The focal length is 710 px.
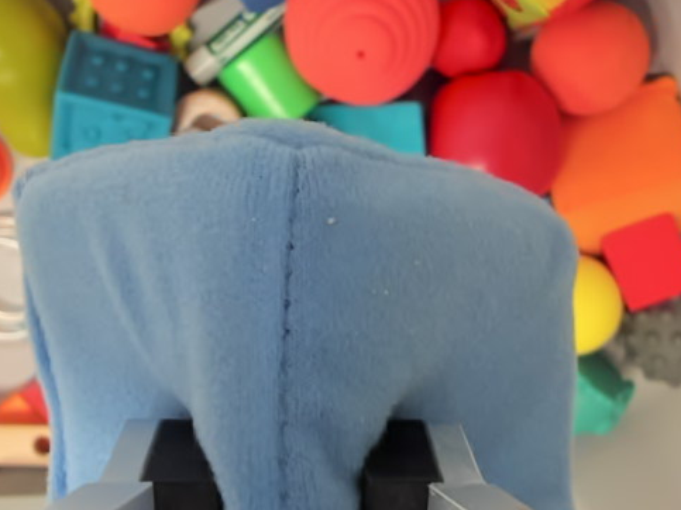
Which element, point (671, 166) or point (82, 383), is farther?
point (671, 166)

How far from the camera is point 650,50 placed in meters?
0.414

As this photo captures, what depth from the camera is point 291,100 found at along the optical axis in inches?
15.23

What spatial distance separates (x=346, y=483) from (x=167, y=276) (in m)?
0.040

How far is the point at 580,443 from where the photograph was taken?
1.610 ft

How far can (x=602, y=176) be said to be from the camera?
406mm

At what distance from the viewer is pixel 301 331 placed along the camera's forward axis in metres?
0.102

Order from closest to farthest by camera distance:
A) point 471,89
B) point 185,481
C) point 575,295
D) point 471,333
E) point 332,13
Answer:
point 185,481
point 471,333
point 332,13
point 471,89
point 575,295

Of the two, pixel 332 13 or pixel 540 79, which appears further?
pixel 540 79

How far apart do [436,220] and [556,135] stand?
29.6 centimetres

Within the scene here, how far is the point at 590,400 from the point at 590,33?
213 mm

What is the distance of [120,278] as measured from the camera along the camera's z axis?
0.108 m

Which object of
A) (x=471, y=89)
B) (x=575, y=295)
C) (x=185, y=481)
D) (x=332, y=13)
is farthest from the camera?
(x=575, y=295)

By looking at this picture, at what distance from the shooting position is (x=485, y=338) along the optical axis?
0.386ft

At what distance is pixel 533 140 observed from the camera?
376 mm

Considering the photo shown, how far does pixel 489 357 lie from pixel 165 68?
1.015 ft

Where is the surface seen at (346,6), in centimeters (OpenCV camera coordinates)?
(0.3, -11.7, 33.7)

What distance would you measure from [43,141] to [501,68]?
267mm

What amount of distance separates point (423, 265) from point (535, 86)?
0.300 m

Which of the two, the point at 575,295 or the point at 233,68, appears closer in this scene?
the point at 233,68

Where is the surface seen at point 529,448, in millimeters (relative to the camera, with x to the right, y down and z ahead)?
(33, 34, 125)

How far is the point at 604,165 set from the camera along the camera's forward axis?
40.6 cm

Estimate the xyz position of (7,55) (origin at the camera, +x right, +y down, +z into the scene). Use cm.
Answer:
(-17.1, -10.2, 36.4)
